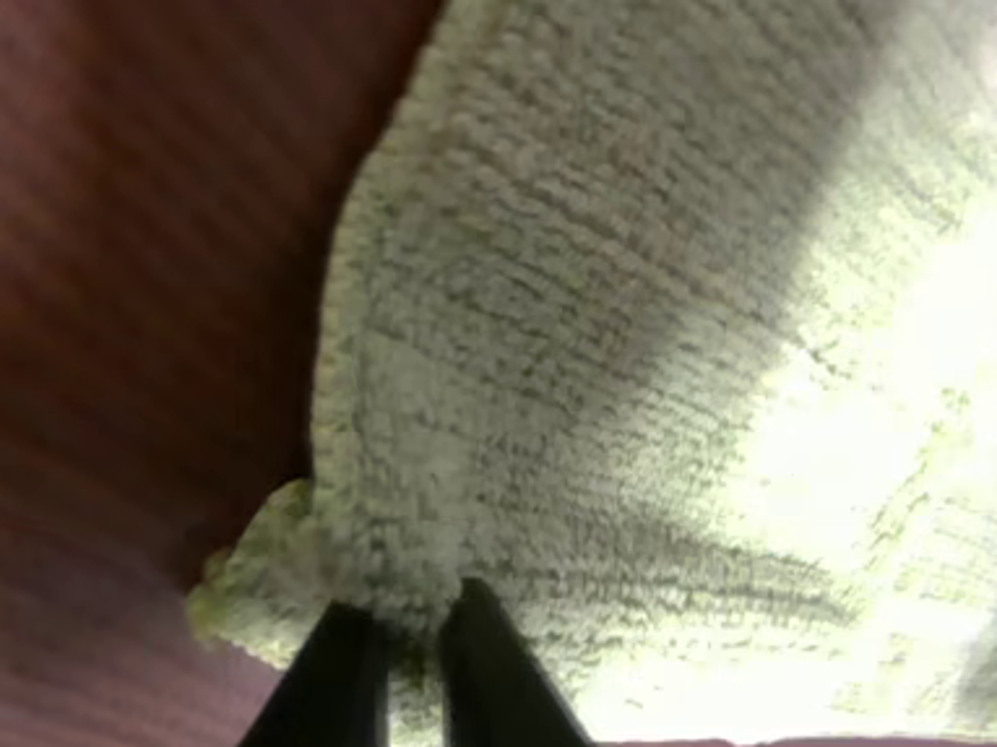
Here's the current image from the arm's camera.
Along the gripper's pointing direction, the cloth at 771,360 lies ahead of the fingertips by 3.8 centimetres.
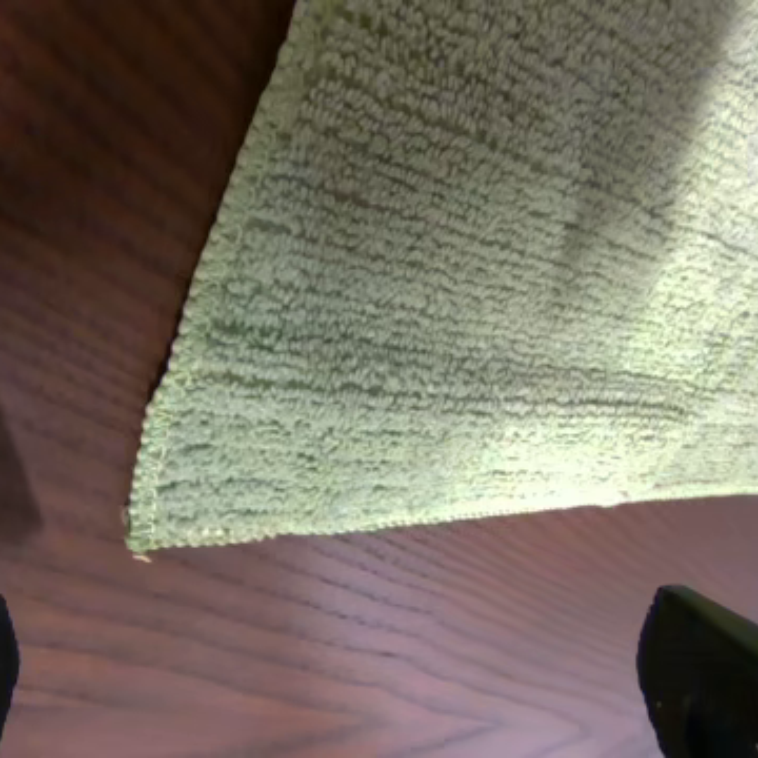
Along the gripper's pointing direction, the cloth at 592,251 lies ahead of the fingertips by 6.7 centimetres.
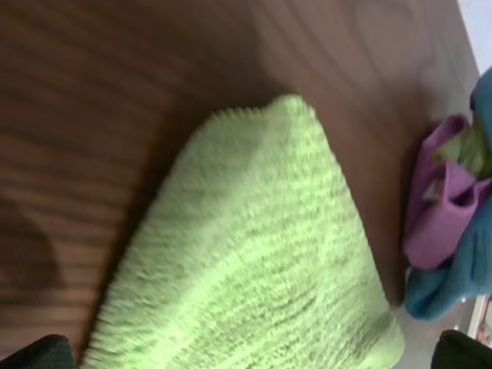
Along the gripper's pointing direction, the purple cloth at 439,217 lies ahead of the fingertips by 19.4 centimetres.
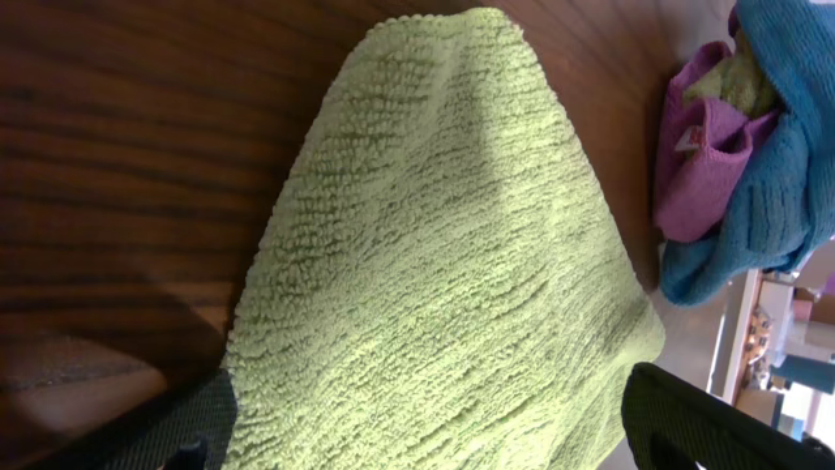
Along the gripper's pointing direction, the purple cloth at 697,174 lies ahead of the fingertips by 17.1 centimetres.
